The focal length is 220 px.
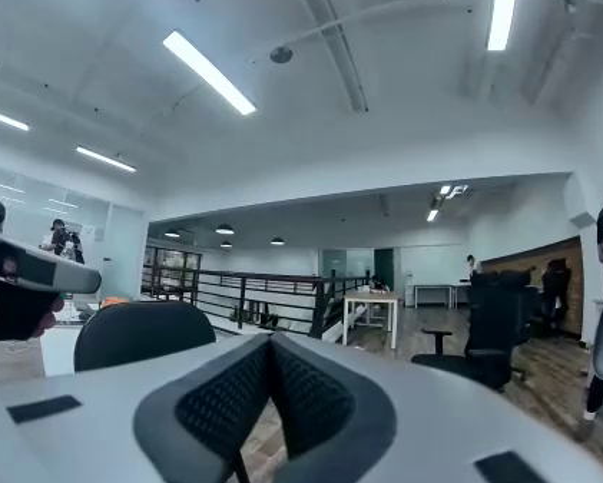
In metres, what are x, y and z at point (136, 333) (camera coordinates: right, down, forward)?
(-0.418, 0.249, 0.441)

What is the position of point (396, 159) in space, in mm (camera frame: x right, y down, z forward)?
(1326, -1101, 2801)

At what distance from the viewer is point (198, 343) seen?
60.4 cm

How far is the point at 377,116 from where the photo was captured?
9.755 ft

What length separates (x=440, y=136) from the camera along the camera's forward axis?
2569mm

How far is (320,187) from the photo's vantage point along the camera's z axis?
3.253 metres

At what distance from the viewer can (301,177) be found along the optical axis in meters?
3.420

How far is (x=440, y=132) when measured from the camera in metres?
2.574

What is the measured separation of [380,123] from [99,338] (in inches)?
144.36

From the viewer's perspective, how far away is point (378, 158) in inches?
114.47

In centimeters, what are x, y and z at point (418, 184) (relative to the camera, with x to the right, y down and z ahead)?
(154.8, -72.4, 265.3)

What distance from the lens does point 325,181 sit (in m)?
3.220

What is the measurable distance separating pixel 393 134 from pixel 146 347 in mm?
3484

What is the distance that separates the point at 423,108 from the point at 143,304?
12.417 feet

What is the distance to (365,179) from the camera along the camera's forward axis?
9.690ft
